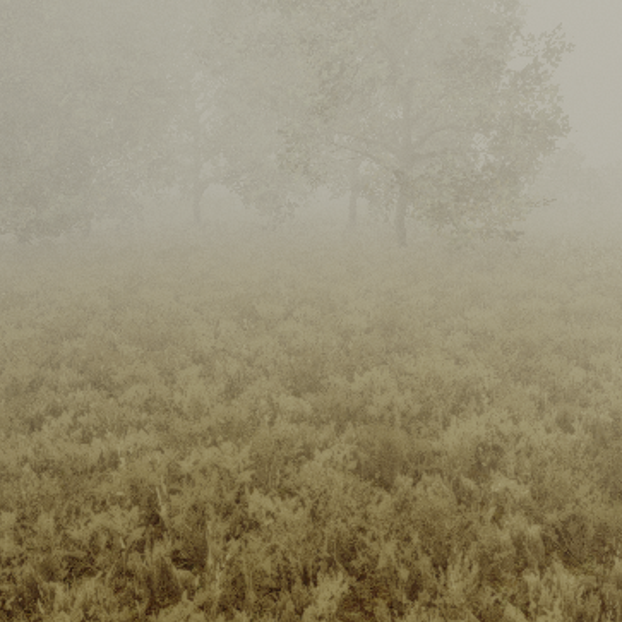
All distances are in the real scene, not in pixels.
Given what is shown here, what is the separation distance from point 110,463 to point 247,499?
2.05m

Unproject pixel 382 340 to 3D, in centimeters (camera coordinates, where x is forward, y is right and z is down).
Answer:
(964, 127, 46)

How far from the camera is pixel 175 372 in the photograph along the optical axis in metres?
8.44

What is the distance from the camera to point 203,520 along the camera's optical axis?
4.80m

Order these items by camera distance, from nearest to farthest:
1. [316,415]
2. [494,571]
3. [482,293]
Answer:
1. [494,571]
2. [316,415]
3. [482,293]

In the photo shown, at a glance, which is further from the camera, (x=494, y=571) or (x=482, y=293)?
(x=482, y=293)

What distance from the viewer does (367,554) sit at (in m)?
4.47

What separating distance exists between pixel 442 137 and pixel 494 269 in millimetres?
9179

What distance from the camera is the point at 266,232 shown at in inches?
1009

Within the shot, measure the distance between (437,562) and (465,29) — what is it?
720 inches

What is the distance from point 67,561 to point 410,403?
3600 millimetres

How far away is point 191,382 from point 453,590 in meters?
4.19

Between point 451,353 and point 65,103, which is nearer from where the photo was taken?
point 451,353

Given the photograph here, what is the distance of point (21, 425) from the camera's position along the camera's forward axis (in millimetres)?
6804

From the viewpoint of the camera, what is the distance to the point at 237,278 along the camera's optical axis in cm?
1398

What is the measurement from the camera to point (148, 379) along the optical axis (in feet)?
25.8

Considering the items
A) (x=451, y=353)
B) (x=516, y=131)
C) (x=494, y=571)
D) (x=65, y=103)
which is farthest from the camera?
(x=65, y=103)

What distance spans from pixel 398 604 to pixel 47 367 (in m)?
6.84

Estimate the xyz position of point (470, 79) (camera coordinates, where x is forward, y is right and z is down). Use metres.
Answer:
(14.13, 4.33, -6.29)

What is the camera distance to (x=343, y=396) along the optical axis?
21.5 feet

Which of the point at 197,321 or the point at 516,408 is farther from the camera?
the point at 197,321

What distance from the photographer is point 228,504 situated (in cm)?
489

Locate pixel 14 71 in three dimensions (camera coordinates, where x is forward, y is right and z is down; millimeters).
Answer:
(20142, -11186, -9137)
